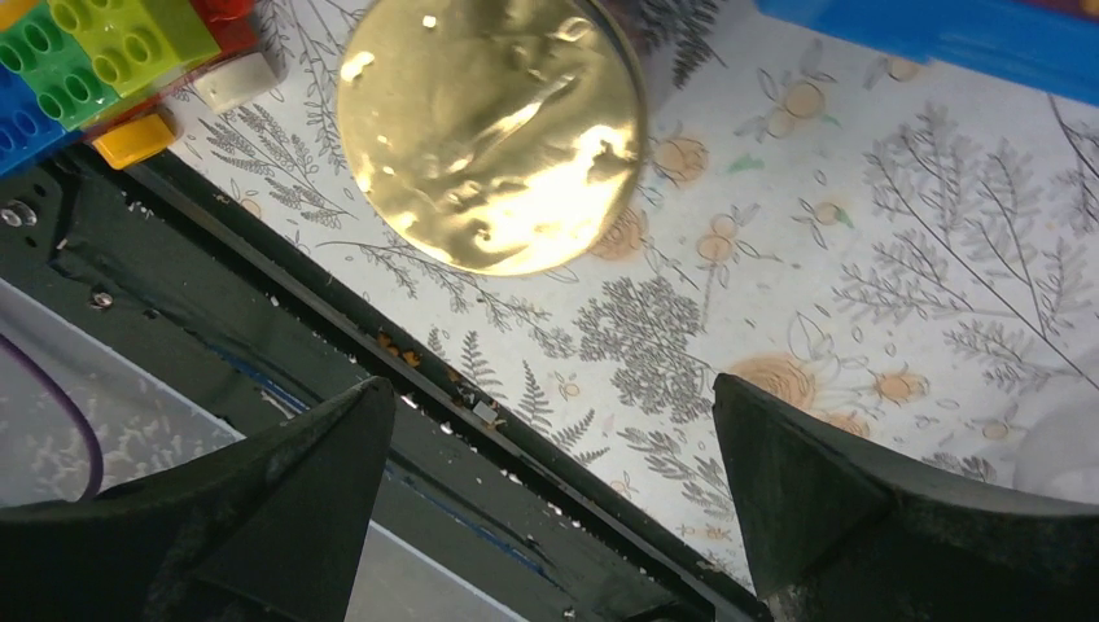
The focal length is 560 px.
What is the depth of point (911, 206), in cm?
19.7
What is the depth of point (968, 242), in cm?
20.0
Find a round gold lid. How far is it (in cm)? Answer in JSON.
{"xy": [490, 109], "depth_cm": 14.1}
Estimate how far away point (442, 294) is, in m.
0.265
